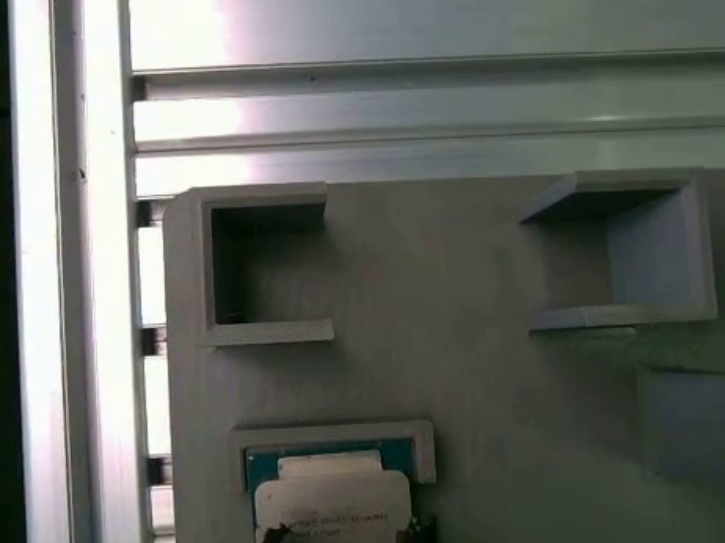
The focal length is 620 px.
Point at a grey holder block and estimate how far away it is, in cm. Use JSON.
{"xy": [641, 223], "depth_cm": 17.0}
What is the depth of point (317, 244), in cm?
18.9
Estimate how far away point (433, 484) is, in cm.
18.3
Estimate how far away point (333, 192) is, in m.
0.190
